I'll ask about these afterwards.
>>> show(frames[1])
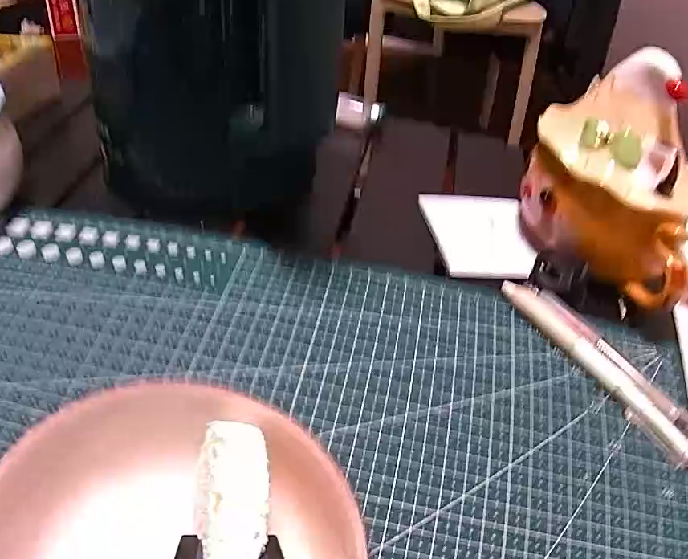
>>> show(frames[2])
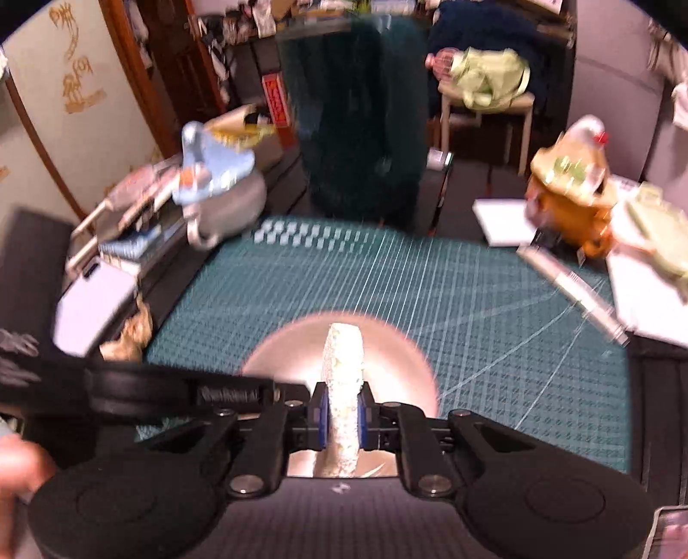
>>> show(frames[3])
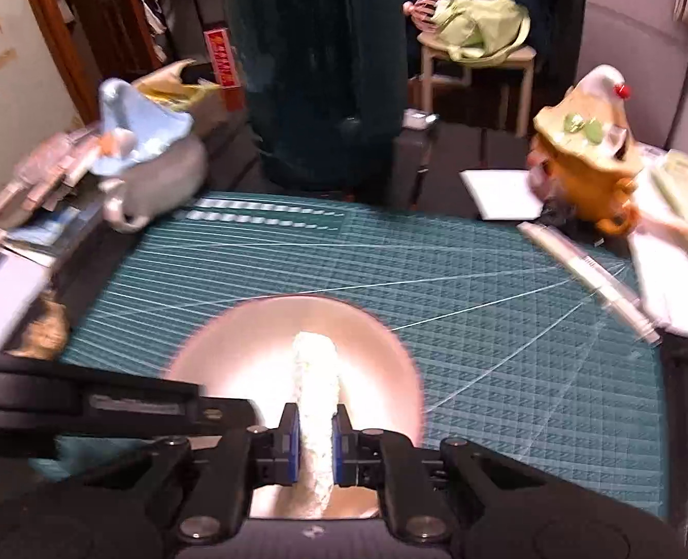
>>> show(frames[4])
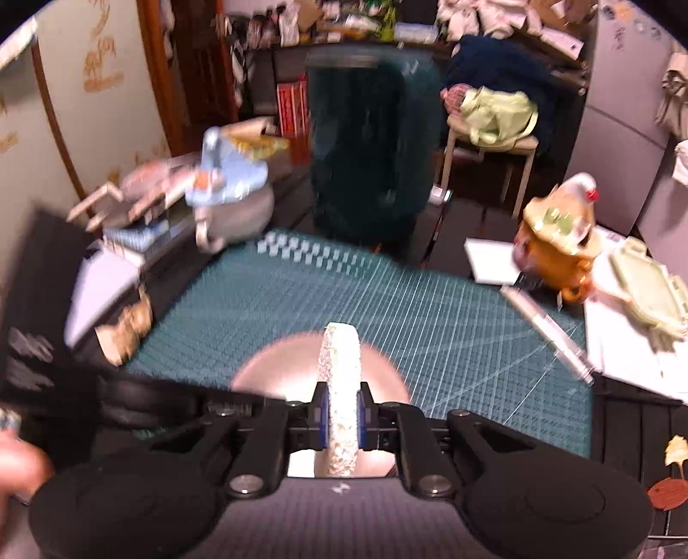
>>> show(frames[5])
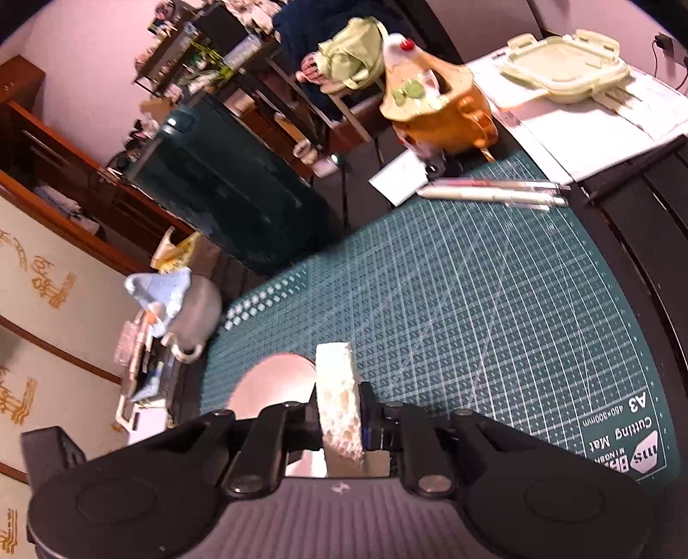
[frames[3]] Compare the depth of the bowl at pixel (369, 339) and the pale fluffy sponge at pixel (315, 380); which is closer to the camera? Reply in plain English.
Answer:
Comparing the bowl at pixel (369, 339) with the pale fluffy sponge at pixel (315, 380), the nearer to the camera is the pale fluffy sponge.
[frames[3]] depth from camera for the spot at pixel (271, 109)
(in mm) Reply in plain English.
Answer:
The z-distance from the camera to the spot at pixel (271, 109) is 307 millimeters.
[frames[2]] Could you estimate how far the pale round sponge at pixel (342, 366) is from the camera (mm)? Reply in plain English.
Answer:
The camera's distance to the pale round sponge at pixel (342, 366) comes out to 135 millimeters.
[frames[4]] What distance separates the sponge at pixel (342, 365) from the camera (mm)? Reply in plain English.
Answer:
Measured from the camera, the sponge at pixel (342, 365) is 127 millimeters away.
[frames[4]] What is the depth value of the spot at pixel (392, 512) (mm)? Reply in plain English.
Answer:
In camera coordinates, the spot at pixel (392, 512) has a depth of 49 millimeters.
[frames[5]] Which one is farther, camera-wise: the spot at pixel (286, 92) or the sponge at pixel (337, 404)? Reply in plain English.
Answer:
Comparing the sponge at pixel (337, 404) and the spot at pixel (286, 92), the more distant object is the spot at pixel (286, 92).
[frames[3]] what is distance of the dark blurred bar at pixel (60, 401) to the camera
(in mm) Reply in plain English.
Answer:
The estimated depth of the dark blurred bar at pixel (60, 401) from the camera is 77 millimeters.
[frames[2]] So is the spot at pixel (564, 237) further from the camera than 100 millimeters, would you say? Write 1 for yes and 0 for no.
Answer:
1
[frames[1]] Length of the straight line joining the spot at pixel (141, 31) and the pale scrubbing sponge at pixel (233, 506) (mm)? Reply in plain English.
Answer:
Straight-line distance, the spot at pixel (141, 31) to the pale scrubbing sponge at pixel (233, 506): 254 millimeters.
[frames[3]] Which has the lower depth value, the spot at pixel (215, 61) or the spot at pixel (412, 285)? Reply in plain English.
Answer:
Of the spot at pixel (215, 61) and the spot at pixel (412, 285), the shallower in depth is the spot at pixel (412, 285).
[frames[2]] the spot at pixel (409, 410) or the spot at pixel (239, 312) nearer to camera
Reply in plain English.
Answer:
Looking at the spot at pixel (409, 410) and the spot at pixel (239, 312), what sits nearer the lens is the spot at pixel (409, 410).
